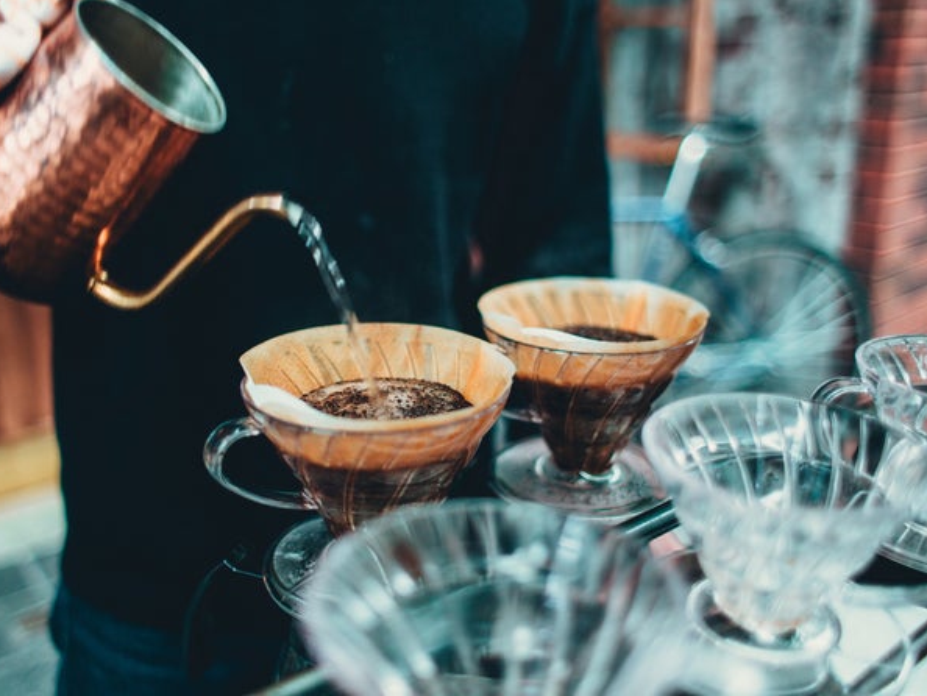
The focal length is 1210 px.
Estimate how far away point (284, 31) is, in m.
0.670
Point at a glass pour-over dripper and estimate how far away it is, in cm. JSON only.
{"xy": [358, 445], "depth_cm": 48.3}
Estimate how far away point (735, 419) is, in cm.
56.7
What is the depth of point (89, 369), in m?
0.693
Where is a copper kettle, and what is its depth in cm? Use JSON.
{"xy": [78, 159], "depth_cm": 52.7}
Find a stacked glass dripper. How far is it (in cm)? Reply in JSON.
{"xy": [586, 387], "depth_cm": 56.3}
